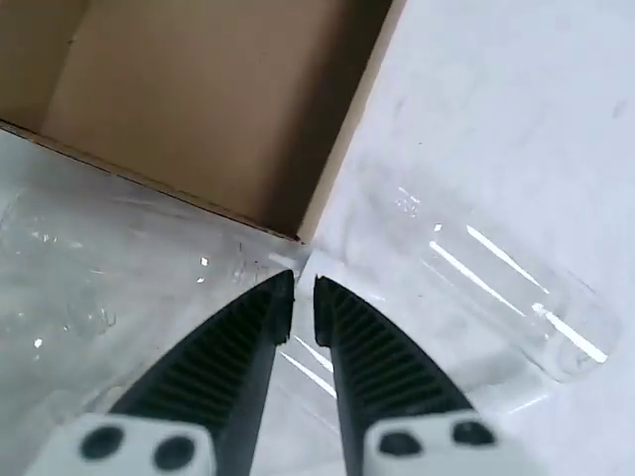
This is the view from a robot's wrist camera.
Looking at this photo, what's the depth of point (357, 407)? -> 0.09 m
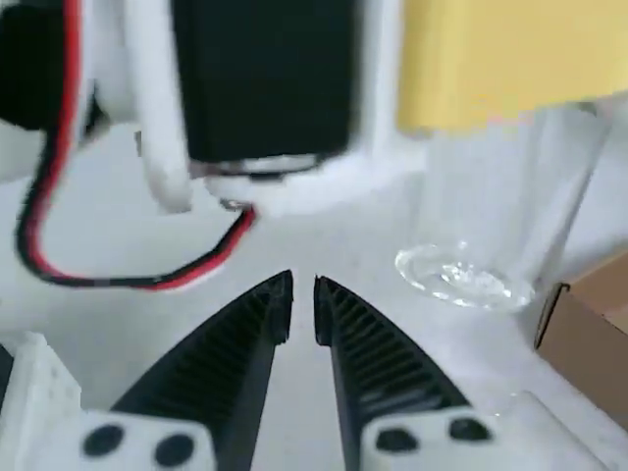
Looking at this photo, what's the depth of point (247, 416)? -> 0.09 m
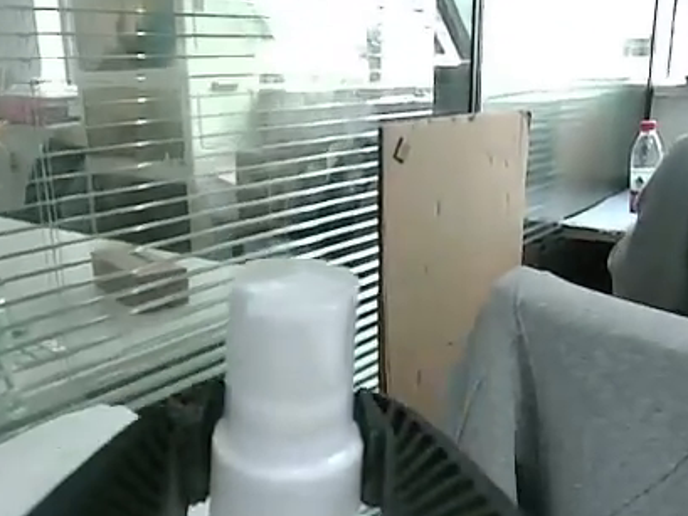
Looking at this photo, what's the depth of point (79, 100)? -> 0.72 m
